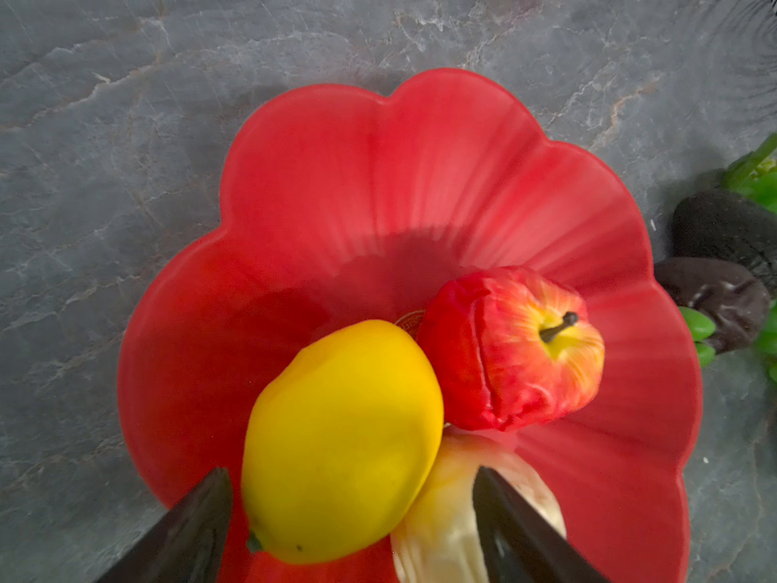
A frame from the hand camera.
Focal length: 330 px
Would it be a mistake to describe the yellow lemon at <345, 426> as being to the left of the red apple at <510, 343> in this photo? No.
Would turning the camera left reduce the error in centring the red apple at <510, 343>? No.
